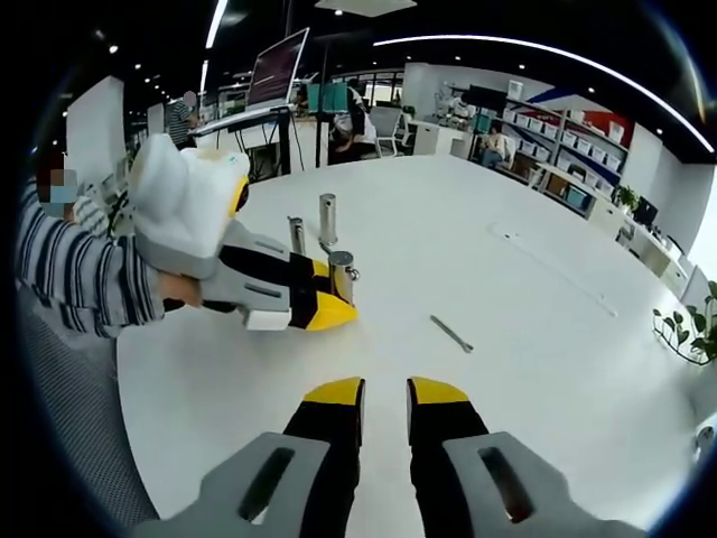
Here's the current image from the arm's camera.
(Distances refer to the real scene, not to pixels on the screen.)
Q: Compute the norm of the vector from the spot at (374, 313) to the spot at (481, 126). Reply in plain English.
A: The distance of the spot at (374, 313) from the spot at (481, 126) is about 3986 mm.
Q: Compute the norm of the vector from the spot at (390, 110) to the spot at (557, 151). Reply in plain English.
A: The distance of the spot at (390, 110) from the spot at (557, 151) is about 3469 mm.
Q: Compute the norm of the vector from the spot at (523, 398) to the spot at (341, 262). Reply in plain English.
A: The distance of the spot at (523, 398) from the spot at (341, 262) is about 196 mm.
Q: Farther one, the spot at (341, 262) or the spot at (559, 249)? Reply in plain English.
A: Of the spot at (341, 262) and the spot at (559, 249), the one with the larger depth is the spot at (559, 249).
